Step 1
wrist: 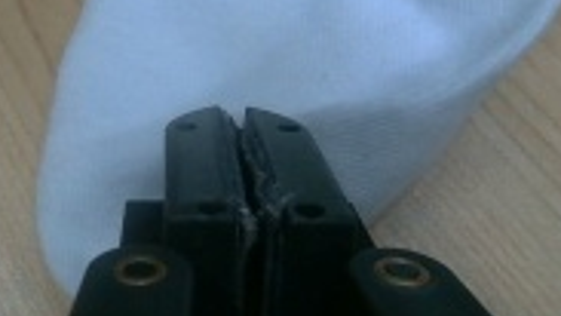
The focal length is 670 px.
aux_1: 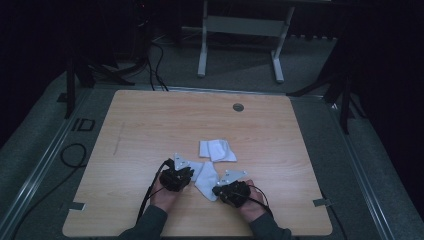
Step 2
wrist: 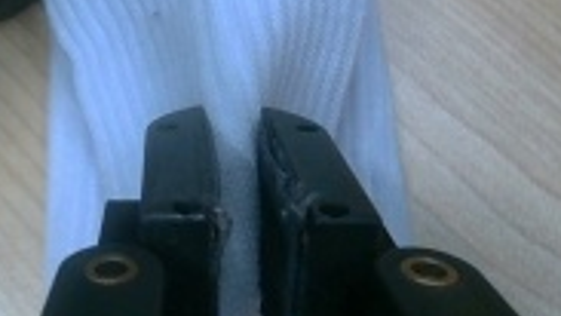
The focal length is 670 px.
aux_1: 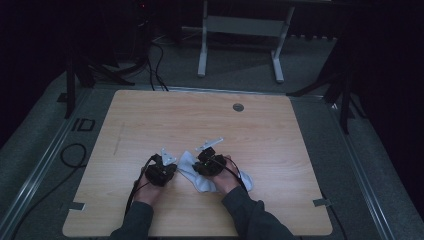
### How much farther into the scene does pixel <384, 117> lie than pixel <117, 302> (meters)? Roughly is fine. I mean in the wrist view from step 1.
About 0.04 m.

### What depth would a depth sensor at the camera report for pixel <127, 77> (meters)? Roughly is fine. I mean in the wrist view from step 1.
About 0.10 m.

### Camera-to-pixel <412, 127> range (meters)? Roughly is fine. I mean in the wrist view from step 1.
About 0.11 m.

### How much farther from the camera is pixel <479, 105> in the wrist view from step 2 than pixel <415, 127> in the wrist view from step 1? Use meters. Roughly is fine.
0.03 m.

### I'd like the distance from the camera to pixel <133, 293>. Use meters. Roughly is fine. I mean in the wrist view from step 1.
About 0.07 m.

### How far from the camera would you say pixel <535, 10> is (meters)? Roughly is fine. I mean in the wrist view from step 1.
About 0.12 m.

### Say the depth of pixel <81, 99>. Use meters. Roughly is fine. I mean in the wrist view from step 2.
About 0.12 m.

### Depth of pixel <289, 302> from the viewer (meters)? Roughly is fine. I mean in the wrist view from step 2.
About 0.08 m.

